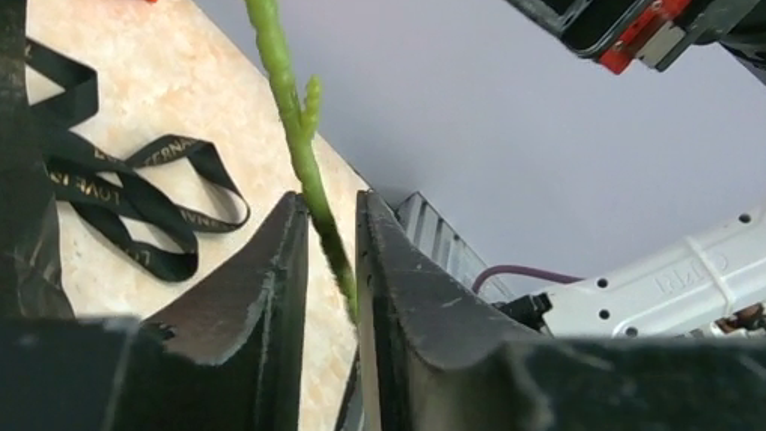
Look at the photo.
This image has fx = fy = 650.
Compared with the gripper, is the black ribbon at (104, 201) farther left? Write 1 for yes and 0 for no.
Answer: 1
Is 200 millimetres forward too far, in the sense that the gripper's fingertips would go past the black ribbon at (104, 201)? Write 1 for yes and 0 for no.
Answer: 1
